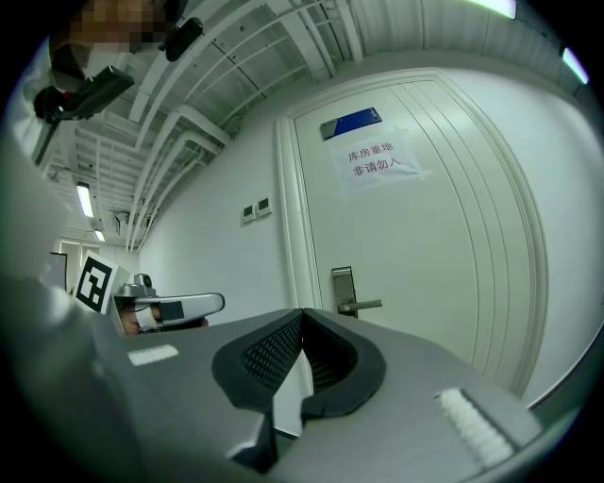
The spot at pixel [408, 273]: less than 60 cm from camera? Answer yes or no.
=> yes
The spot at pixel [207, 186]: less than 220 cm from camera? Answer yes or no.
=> yes
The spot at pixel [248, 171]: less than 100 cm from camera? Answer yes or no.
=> yes
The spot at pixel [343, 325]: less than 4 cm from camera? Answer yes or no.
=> no
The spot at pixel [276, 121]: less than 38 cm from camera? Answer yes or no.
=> no
